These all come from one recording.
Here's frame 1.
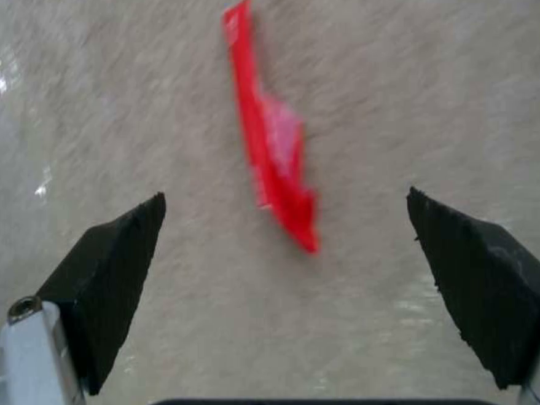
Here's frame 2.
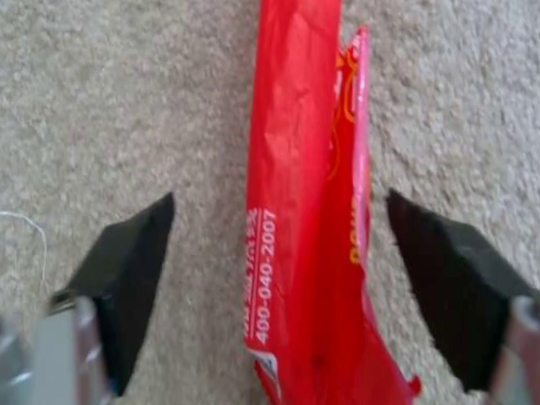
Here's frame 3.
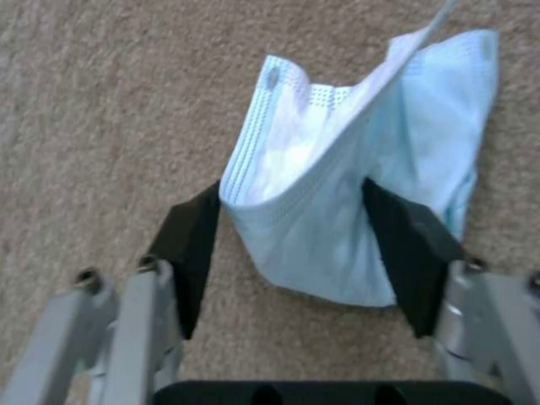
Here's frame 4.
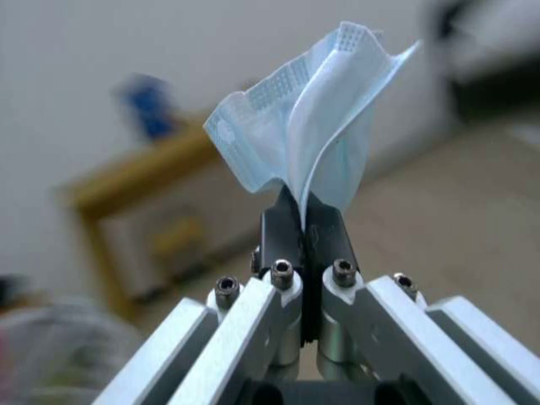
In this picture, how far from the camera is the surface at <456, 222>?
The camera is 1420 mm from the surface at <456, 222>.
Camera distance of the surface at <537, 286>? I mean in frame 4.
Roughly 840 mm from the viewpoint.
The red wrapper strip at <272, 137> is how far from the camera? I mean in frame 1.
268 mm.
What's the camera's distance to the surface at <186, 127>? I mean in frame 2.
Roughly 130 mm.
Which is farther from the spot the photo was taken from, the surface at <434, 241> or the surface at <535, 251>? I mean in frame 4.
The more distant is the surface at <434, 241>.
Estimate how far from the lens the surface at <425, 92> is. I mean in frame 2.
Roughly 157 mm.
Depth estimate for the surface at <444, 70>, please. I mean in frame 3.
Roughly 112 mm.
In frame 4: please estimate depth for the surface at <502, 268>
I'd say 968 mm.
